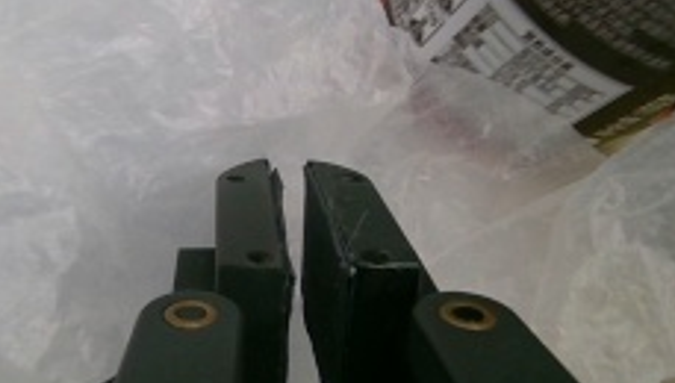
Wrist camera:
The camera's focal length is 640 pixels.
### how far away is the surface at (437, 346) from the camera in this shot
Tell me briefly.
Somewhere near 6.8 centimeters.

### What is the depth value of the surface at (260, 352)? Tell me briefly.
It's roughly 7.7 centimeters from the lens.

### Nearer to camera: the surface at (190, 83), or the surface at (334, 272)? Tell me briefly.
The surface at (334, 272), I think.

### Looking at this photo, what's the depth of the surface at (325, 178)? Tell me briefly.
Around 9.6 centimeters.

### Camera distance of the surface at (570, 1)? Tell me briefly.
It's about 10.7 centimeters away.

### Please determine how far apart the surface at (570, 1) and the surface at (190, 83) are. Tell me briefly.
Straight line: 6.3 centimeters.

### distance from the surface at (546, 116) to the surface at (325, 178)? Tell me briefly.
Roughly 5.2 centimeters.

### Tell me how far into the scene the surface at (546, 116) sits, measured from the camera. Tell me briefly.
That's 12.7 centimeters.

